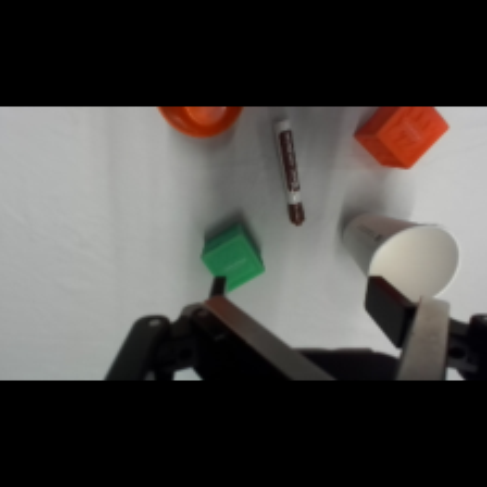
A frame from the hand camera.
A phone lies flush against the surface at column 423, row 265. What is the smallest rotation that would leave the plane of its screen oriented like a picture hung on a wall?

40 degrees

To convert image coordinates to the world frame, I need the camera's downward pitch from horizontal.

71 degrees

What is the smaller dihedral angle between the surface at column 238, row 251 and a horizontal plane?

3 degrees

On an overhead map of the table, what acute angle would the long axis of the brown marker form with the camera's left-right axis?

77 degrees

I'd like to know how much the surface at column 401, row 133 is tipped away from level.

3 degrees

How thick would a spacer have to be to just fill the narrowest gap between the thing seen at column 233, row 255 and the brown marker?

0.052 m

